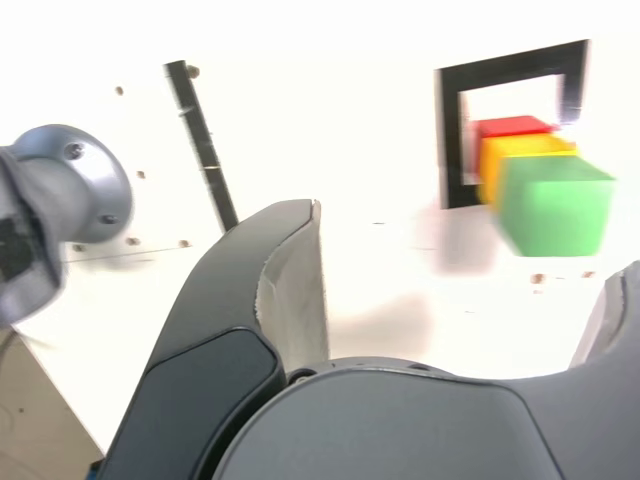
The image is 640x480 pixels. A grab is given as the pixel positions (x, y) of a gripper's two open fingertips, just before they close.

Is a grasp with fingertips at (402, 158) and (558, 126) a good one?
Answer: No

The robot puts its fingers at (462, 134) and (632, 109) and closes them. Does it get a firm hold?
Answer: No

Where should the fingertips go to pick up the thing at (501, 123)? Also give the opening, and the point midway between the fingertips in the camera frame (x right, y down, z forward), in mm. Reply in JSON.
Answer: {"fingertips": [[525, 266], [559, 119]], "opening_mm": 86, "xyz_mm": [123, -23, 212]}

